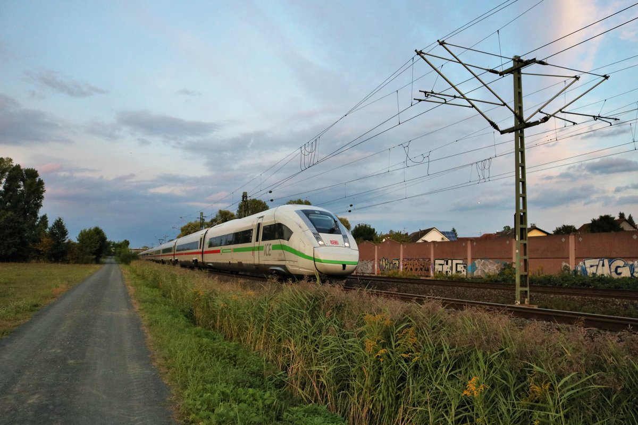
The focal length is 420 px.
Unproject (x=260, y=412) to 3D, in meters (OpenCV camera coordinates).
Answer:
(-0.66, 2.26, 4.79)

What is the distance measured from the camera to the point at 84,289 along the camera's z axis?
74.4 ft

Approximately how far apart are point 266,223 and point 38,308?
866cm

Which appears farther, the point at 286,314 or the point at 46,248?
the point at 46,248

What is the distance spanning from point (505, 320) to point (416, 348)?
1.08 m

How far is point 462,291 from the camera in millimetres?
17672

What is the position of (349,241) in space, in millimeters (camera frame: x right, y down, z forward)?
(1144, 1124, 16141)

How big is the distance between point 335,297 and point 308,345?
0.93 meters

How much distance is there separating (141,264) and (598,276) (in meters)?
41.5

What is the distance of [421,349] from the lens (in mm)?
4570

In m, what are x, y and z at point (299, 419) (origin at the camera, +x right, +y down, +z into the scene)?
(-0.22, 2.30, 4.71)

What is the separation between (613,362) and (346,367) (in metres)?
2.97

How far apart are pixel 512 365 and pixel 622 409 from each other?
85 centimetres

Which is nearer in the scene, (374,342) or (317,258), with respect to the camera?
(374,342)

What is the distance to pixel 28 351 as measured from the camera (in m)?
8.03

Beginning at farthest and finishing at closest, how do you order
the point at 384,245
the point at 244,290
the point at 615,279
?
the point at 384,245 → the point at 615,279 → the point at 244,290

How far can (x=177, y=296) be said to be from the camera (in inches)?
619

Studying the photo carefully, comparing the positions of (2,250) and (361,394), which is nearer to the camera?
(361,394)

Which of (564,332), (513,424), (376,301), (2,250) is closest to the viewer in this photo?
(513,424)

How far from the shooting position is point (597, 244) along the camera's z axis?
2230cm

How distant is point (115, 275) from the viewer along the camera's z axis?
41719 mm

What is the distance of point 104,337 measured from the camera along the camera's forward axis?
9.58 m

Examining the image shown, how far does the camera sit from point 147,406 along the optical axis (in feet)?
17.8
